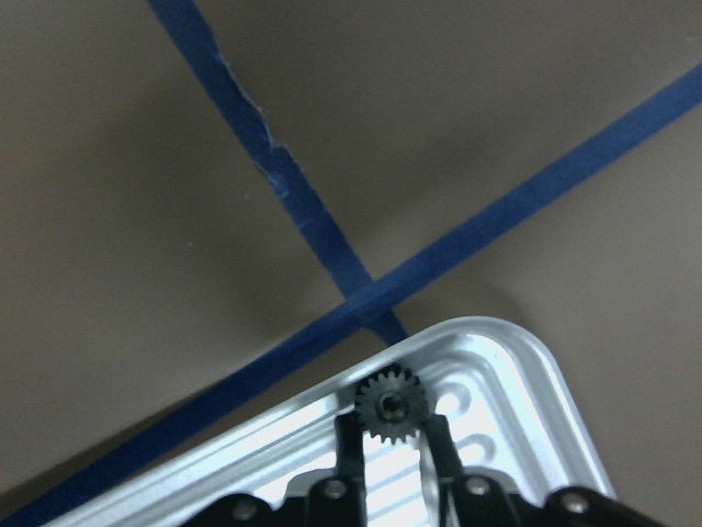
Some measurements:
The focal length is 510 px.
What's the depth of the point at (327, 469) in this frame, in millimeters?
153 millimeters
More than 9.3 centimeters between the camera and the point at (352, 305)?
yes
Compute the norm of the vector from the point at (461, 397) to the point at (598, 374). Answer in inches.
1.8 inches
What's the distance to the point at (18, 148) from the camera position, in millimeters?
137 millimeters
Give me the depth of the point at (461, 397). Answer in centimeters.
16.2 centimeters
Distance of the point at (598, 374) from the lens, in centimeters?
16.5 centimeters
